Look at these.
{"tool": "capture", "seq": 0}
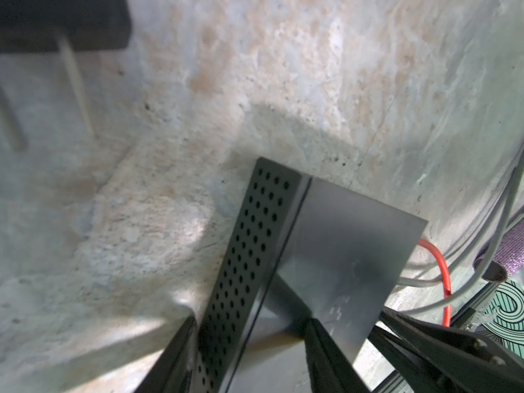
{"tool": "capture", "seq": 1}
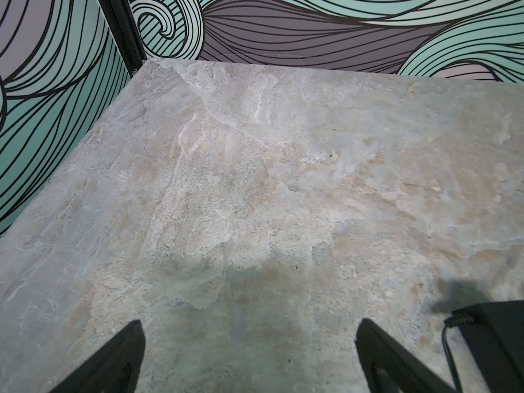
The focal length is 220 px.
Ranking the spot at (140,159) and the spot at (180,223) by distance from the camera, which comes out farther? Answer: the spot at (140,159)
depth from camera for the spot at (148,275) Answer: 17 cm
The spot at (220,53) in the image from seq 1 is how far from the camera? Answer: 39 cm
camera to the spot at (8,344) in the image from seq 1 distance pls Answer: 14 cm
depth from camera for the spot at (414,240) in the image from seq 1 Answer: 20 cm
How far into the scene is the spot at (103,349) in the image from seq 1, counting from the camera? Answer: 7 cm
